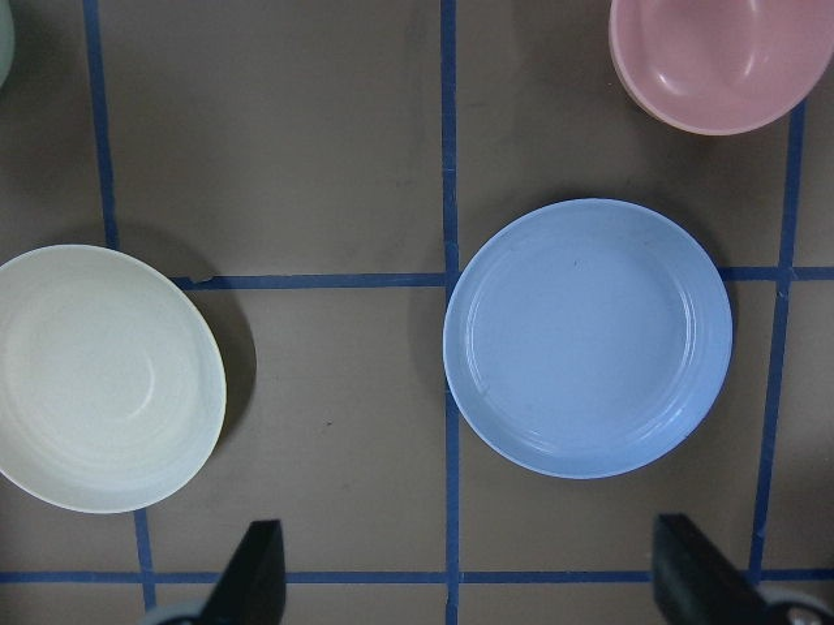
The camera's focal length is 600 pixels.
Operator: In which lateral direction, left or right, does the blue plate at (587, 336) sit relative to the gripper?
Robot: Right for the blue plate at (587, 336).
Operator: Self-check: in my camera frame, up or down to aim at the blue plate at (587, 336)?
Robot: Up.
